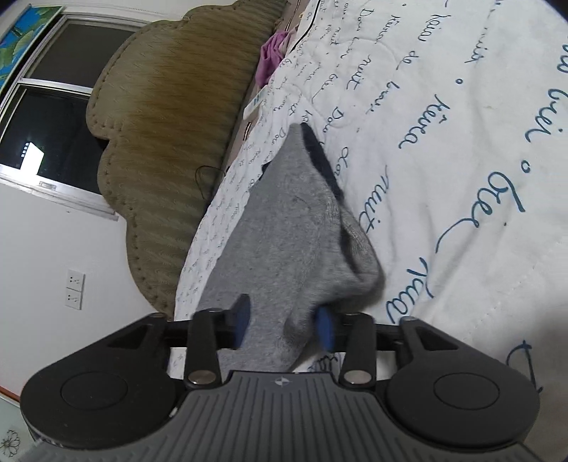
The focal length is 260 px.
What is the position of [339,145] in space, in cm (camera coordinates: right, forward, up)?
(5.1, 22.2, 8.3)

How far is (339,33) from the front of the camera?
276 mm

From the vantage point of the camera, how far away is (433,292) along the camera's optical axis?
0.11m

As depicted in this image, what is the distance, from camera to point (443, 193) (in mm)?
114

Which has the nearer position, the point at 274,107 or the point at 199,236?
the point at 274,107

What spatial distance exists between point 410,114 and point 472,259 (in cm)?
10.3

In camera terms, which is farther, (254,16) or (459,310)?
(254,16)

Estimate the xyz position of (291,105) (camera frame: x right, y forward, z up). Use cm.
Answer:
(1.6, 36.4, 20.0)

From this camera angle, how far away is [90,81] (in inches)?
36.42

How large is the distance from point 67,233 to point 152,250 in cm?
44.2

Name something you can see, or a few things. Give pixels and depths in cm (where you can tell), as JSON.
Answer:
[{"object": "grey garment", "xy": [284, 231]}, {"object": "bed", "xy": [461, 142], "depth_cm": 10.6}]

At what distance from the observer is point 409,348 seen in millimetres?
67

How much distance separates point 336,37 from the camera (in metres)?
0.28

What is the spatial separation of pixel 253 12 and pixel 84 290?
71.91 inches

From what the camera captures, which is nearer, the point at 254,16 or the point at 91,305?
the point at 91,305

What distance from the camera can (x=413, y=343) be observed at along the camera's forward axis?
0.07 meters

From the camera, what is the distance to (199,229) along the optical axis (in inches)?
29.99

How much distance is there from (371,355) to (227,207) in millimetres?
508
